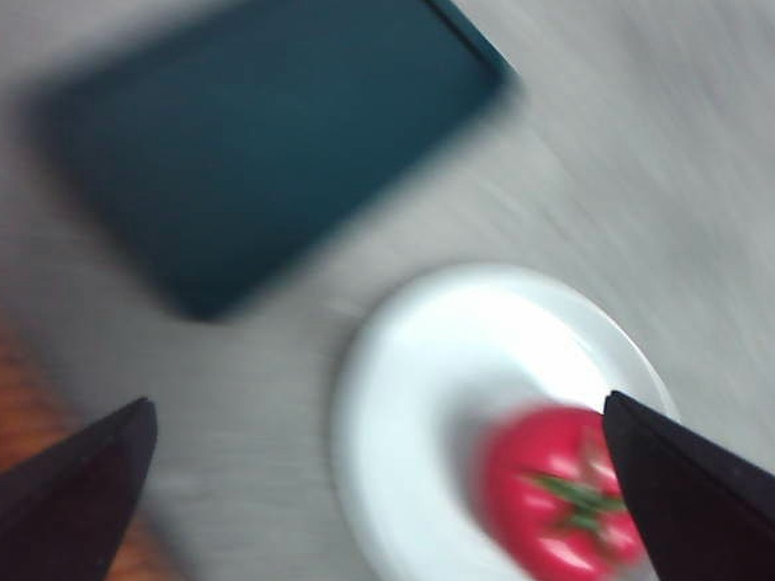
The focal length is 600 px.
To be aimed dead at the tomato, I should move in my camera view down.
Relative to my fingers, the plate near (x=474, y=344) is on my right.
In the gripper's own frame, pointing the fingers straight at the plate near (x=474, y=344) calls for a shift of 0.05m right and 0.09m down.
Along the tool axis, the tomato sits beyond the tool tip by 0.11m.
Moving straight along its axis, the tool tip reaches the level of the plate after 0.20m.
